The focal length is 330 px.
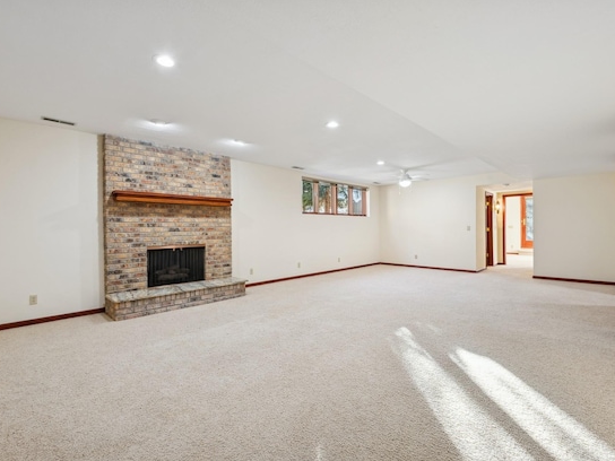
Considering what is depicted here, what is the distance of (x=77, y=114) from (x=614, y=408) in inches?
211

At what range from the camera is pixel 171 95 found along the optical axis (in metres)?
3.12

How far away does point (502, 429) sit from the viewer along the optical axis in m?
1.89

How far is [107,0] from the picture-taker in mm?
1779

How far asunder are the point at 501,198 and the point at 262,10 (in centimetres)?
1126

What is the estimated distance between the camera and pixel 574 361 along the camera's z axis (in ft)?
9.39

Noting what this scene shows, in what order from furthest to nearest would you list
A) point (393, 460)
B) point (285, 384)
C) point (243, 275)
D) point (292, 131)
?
point (243, 275) → point (292, 131) → point (285, 384) → point (393, 460)

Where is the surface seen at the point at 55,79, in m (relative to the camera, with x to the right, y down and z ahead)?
(-2.20, -1.31, 2.74)

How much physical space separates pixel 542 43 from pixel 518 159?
390 centimetres

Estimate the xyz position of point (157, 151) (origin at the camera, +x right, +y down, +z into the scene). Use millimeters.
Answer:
(-2317, -1209, 4908)

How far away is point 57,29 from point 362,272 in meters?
7.28

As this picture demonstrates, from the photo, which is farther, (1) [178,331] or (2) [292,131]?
(2) [292,131]

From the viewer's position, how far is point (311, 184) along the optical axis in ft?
26.3

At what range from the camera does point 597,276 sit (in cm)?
679

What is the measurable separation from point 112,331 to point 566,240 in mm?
8493

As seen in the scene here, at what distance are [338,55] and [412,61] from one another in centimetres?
49

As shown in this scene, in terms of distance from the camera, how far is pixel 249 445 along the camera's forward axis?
1700 millimetres

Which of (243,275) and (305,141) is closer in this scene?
(305,141)

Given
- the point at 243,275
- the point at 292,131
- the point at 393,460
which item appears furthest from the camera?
the point at 243,275

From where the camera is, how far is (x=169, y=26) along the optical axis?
79.7 inches

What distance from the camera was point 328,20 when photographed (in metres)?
1.72

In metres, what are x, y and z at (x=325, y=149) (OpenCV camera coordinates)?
(0.28, -1.34, 5.43)
